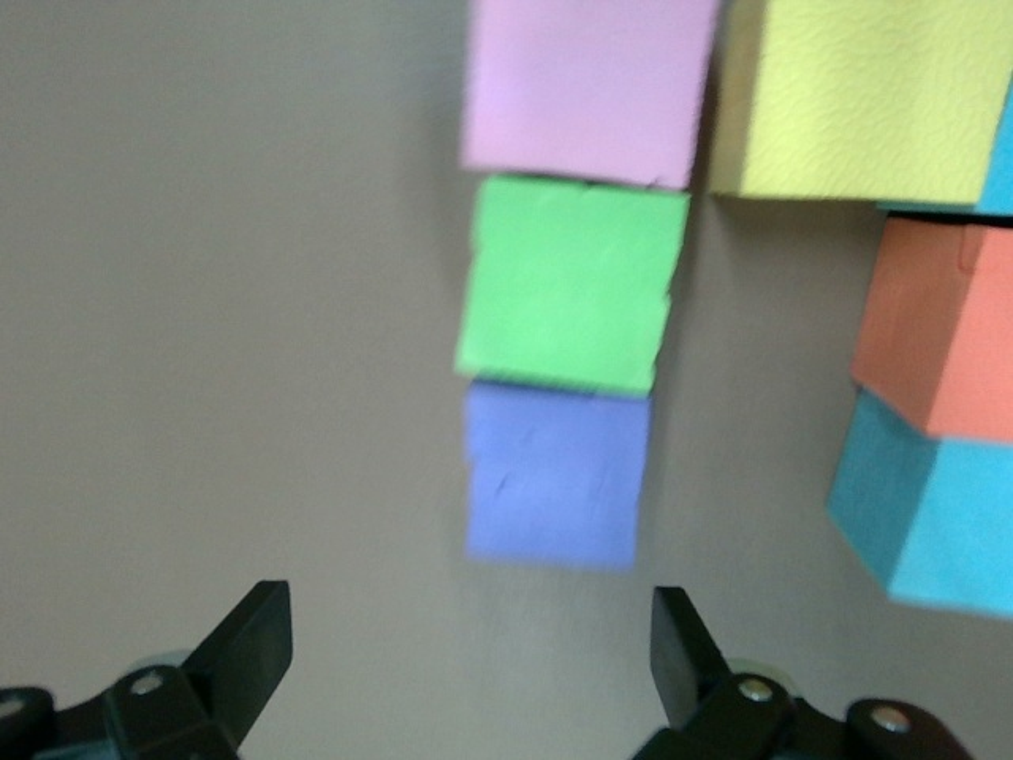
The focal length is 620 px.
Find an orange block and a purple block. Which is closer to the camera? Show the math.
Orange block: at (947, 325), depth ≈ 17.4 cm
Purple block: at (559, 472), depth ≈ 19.4 cm
Depths: 17.4 < 19.4
Answer: orange block
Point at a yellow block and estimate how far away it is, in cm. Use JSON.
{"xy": [863, 95], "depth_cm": 15.4}
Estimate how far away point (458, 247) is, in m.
0.239
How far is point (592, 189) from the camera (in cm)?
17.4
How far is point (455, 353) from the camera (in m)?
0.252
